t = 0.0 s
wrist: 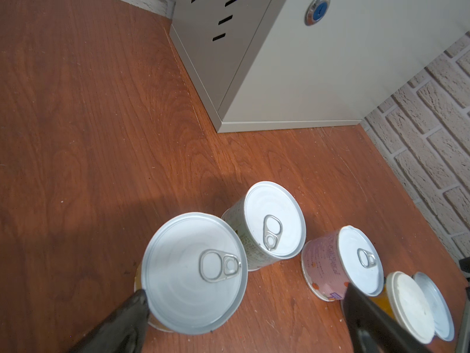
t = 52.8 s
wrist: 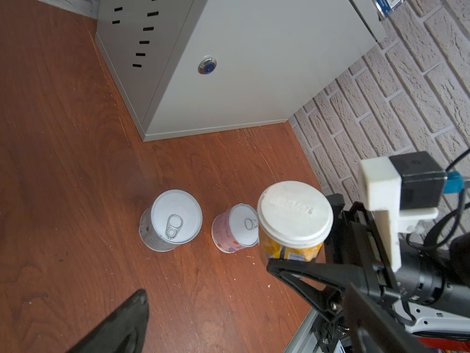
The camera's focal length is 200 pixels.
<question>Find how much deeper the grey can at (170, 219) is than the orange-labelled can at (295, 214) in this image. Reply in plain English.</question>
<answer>Subtracting the depth of the orange-labelled can at (295, 214) from that of the grey can at (170, 219) gives 4.3 inches.</answer>
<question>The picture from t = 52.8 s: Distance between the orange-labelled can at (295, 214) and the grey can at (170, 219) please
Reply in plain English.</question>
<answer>The distance of the orange-labelled can at (295, 214) from the grey can at (170, 219) is about 7.2 inches.</answer>
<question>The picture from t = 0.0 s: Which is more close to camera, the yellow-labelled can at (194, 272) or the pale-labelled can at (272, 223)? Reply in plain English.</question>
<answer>Of the yellow-labelled can at (194, 272) and the pale-labelled can at (272, 223), the lower depth value goes to the yellow-labelled can.</answer>
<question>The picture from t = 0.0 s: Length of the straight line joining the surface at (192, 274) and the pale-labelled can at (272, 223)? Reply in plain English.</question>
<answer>The estimated distance from the pale-labelled can at (272, 223) to the surface at (192, 274) is 3.4 inches.</answer>
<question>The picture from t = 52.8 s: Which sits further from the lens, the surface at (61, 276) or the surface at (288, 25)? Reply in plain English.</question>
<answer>Seen from the camera, of the surface at (288, 25) and the surface at (61, 276) the further one is the surface at (288, 25).</answer>
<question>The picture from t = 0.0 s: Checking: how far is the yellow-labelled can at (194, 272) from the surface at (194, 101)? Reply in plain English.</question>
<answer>The yellow-labelled can at (194, 272) and the surface at (194, 101) are 9.8 inches apart.</answer>
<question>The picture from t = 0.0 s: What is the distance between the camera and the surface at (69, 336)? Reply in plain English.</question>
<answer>In camera coordinates, the surface at (69, 336) has a depth of 5.5 inches.</answer>
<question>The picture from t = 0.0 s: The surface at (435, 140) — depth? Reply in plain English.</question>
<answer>The distance between the camera and the surface at (435, 140) comes out to 20.8 inches.</answer>
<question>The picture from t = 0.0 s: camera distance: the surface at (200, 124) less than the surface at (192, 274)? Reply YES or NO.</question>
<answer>NO</answer>
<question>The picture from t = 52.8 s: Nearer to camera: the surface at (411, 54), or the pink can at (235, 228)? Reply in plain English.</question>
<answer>Of the surface at (411, 54) and the pink can at (235, 228), the one in front from the camera's view is the pink can at (235, 228).</answer>
